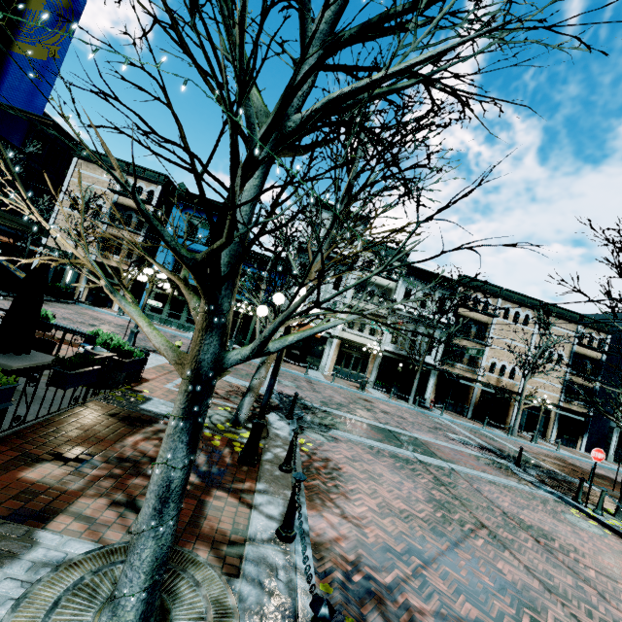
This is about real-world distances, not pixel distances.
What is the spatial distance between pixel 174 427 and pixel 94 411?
512 centimetres

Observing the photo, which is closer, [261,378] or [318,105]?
[318,105]

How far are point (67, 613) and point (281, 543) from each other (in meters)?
2.37

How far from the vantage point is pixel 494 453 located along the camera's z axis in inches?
613

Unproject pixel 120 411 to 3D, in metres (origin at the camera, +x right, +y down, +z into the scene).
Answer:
(-4.14, 2.19, 6.78)

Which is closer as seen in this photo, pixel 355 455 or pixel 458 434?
pixel 355 455

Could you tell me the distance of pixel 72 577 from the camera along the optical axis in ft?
9.39

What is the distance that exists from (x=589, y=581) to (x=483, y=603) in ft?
11.2

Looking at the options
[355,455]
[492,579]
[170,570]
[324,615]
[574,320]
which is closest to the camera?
[324,615]

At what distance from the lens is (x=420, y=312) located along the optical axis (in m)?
25.0

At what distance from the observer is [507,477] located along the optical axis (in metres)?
11.7

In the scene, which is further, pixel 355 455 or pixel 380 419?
pixel 380 419

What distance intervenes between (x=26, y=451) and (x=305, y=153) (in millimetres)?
5640

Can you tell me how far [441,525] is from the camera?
6398 millimetres

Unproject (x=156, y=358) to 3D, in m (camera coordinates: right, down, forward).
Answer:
(-6.34, 1.94, 12.80)

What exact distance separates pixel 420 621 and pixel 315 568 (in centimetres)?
137

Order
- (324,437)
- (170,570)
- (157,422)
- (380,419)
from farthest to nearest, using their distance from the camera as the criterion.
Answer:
(380,419) → (324,437) → (157,422) → (170,570)

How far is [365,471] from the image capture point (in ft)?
26.2

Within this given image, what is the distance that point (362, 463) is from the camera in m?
8.55

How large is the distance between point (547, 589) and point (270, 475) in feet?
16.7

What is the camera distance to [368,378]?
2555 cm

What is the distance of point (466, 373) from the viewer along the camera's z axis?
2747 centimetres

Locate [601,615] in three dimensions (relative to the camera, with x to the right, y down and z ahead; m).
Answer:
(4.69, 4.92, 5.02)
